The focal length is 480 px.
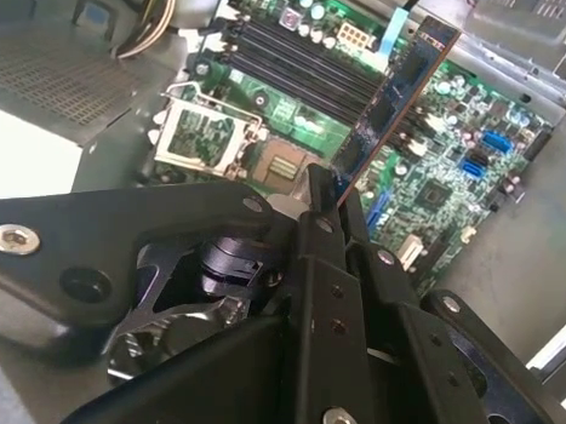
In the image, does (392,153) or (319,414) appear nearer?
(319,414)

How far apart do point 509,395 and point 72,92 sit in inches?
9.15

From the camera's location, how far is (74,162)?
0.682 feet

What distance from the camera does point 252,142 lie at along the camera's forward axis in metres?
0.342

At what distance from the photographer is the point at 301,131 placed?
1.122 feet

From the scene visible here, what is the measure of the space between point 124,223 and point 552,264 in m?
0.276

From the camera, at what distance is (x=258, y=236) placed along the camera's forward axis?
0.110 meters

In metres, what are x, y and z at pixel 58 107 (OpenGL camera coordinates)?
(-0.102, 0.048, -0.224)

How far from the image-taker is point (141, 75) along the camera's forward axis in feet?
0.998

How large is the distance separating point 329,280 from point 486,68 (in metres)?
0.285

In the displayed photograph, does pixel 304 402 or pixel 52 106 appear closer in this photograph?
pixel 304 402

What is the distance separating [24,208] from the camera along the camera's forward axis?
0.079m

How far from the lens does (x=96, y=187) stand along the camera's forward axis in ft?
0.850

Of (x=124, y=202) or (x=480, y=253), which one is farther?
(x=480, y=253)

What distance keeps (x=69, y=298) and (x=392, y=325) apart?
5.9cm

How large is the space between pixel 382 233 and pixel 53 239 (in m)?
0.320

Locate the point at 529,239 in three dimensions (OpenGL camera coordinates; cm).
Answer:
(16.6, -1.8, -31.2)

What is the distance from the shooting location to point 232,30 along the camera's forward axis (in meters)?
0.298

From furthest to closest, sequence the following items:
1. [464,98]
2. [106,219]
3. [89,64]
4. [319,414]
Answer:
[464,98] → [89,64] → [106,219] → [319,414]

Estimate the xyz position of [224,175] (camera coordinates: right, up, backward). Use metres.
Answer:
(-0.042, 0.027, -0.353)

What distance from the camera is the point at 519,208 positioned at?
33.4cm

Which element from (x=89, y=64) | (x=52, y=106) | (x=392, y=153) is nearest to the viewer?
(x=52, y=106)

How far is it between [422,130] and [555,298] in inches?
5.26
